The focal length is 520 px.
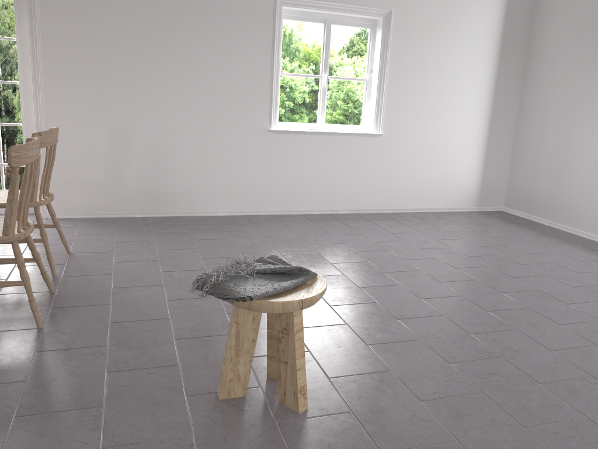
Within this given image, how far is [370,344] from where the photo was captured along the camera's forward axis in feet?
8.50

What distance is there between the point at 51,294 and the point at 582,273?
370cm

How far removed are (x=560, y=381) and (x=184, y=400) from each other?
1.66m

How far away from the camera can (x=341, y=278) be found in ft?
11.5

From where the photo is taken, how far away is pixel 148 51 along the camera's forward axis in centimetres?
458

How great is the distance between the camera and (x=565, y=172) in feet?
17.4

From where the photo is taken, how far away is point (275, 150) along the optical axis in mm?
5162

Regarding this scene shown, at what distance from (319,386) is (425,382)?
47 cm

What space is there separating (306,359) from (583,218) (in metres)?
3.95

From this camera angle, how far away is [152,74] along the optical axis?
183 inches

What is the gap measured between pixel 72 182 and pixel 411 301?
3.21m

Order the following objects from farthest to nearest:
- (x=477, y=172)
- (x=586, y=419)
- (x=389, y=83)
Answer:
(x=477, y=172) > (x=389, y=83) > (x=586, y=419)

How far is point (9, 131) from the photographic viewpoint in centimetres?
458

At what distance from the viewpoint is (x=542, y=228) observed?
5.37 m

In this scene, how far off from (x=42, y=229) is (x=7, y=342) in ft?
3.37

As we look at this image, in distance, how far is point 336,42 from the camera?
5301 mm

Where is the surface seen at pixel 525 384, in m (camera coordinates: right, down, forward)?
(1.00, 0.71, 2.29)

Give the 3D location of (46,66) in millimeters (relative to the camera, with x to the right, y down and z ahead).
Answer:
(-2129, -1327, 4366)

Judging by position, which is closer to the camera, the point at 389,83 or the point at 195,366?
the point at 195,366

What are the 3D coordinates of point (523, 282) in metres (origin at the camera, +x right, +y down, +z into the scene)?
(1.58, 0.41, 3.65)

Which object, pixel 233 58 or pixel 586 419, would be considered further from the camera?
pixel 233 58

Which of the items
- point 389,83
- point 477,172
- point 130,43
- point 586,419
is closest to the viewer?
point 586,419

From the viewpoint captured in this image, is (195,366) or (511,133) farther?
(511,133)
